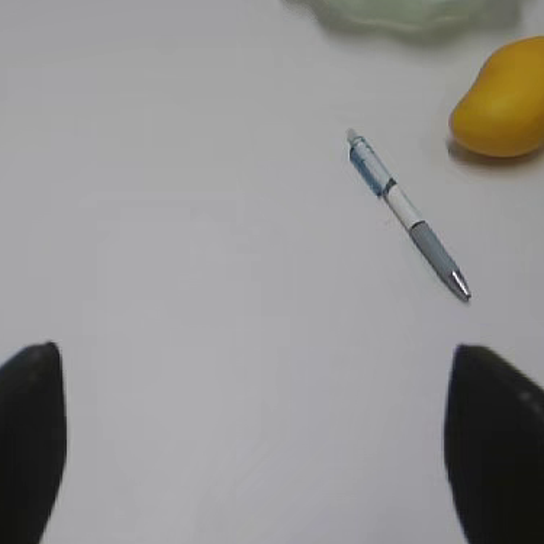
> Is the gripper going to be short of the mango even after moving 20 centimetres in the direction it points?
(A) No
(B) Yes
(B) Yes
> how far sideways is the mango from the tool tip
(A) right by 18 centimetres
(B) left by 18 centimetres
(A) right by 18 centimetres
